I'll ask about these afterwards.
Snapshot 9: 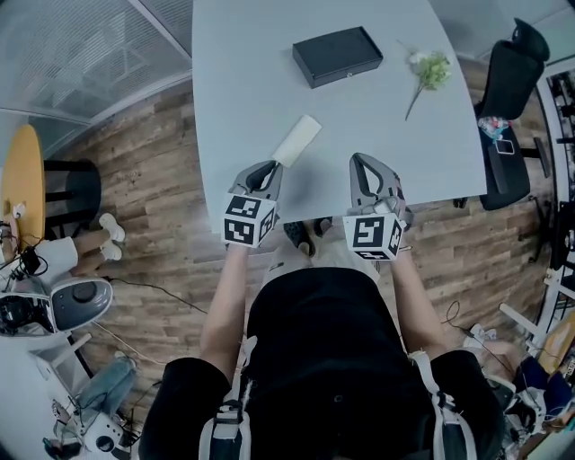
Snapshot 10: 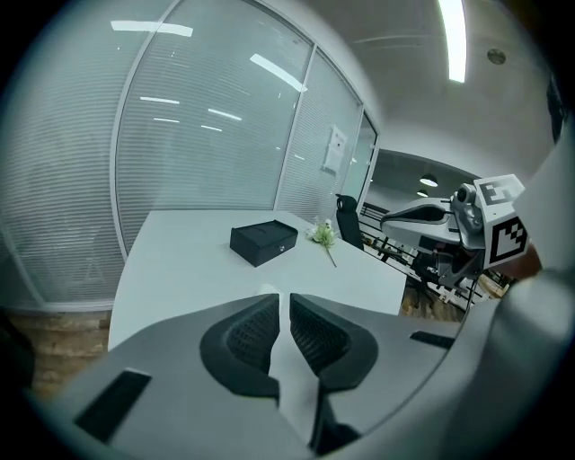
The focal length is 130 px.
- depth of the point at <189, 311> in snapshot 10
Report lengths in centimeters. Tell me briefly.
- I'd say 22.6 centimetres.
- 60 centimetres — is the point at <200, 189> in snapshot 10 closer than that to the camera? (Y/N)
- N
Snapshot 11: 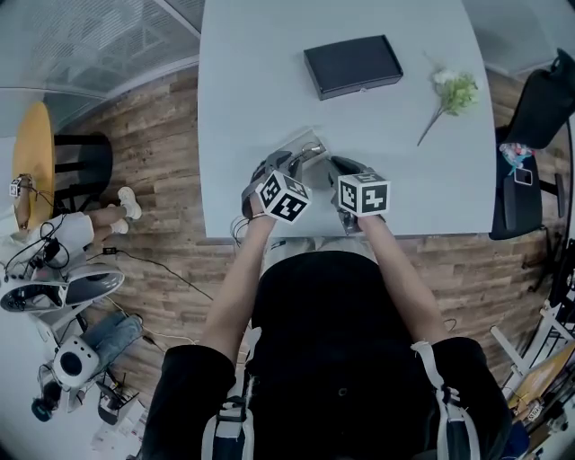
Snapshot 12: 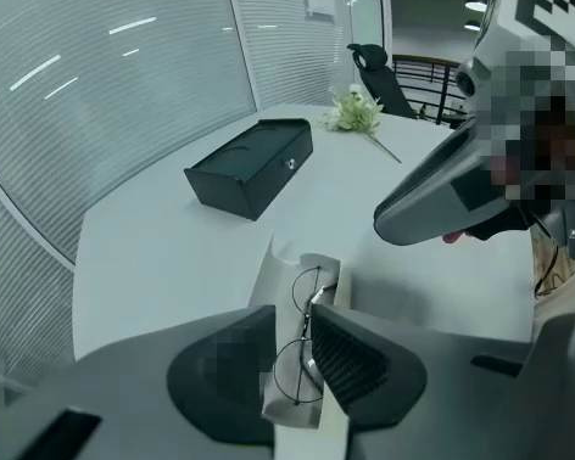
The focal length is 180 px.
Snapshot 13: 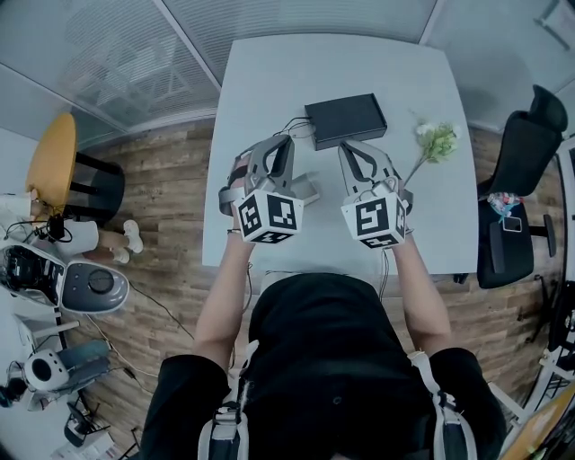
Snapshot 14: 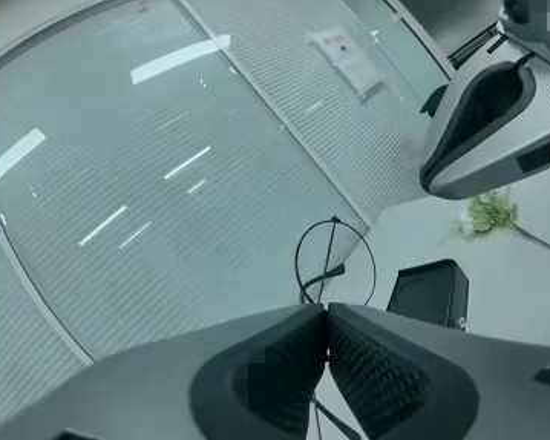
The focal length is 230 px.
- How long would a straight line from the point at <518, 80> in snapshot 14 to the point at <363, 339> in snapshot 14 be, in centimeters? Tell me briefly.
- Around 16.4 centimetres, point to point.
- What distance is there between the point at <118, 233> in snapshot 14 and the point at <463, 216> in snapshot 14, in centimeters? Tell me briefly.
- That's roughly 104.0 centimetres.
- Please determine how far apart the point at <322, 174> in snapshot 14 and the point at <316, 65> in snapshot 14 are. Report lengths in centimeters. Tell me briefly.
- I'd say 66.2 centimetres.
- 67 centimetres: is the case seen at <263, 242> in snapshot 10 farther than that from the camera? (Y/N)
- N
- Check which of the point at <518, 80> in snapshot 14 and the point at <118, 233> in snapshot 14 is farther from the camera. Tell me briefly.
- The point at <118, 233> in snapshot 14 is the farther one.
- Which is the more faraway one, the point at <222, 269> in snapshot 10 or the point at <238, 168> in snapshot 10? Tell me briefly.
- The point at <238, 168> in snapshot 10, it's more distant.
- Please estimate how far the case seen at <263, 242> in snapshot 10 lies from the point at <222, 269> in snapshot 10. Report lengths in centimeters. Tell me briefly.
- Straight line: 15.4 centimetres.
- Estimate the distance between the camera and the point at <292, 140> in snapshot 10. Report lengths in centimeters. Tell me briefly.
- Close to 103.3 centimetres.
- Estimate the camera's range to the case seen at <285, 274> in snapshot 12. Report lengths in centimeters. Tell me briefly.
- Close to 22.4 centimetres.
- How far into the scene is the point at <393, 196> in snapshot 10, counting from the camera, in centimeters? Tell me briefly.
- 303.7 centimetres.
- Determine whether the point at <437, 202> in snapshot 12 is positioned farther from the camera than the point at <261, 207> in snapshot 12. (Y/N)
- N
